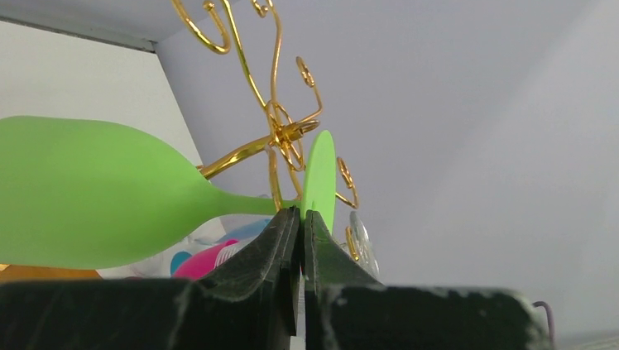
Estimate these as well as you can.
| more remote of the spot at column 36, row 303 and the spot at column 25, row 8 | spot at column 25, row 8 |
| the spot at column 589, row 315 distance from lens (inches) | 32.4 |
| estimated depth of the spot at column 304, row 83 (inches) | 29.5 |
| the spot at column 103, row 256 camera range (inches) | 5.5 |
| the spot at column 225, row 159 range from camera (inches) | 10.7 |
| sensor-to-spot at column 391, row 136 distance (inches) | 29.8 |
| real distance the spot at column 25, row 8 to the spot at column 391, row 136 (inches) | 25.1 |
